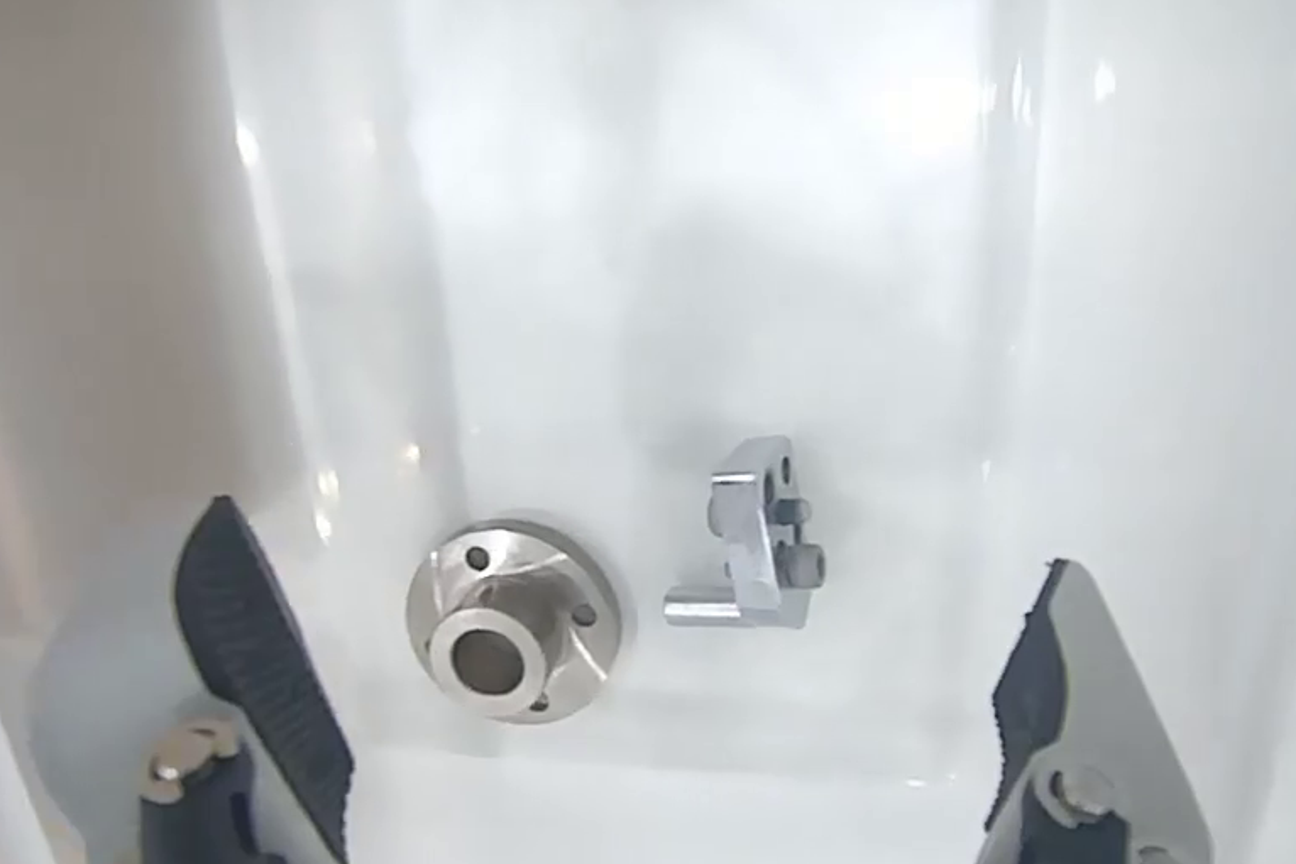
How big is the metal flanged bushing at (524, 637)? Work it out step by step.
True span ≈ 5.4 cm
Edge pixels: (454, 536), (575, 710)
Apparent span = √((575 - 454)² + (710 - 536)²) = 212 px
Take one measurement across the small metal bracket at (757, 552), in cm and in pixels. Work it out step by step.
True span ≈ 4.2 cm
Edge pixels: (729, 627), (792, 464)
Apparent span = √((792 - 729)² + (627 - 464)²) = 175 px
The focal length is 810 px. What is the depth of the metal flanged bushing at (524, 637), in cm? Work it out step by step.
Depth = focal length · true span / apparent span = 810 · 5.4 / 212 = 20.6 cm
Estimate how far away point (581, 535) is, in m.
0.20
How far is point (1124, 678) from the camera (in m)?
0.10
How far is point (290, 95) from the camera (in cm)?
16.8
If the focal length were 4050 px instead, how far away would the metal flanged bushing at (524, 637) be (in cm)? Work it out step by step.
Depth = focal length · true span / apparent span = 4050 · 5.4 / 212 = 103.2 cm
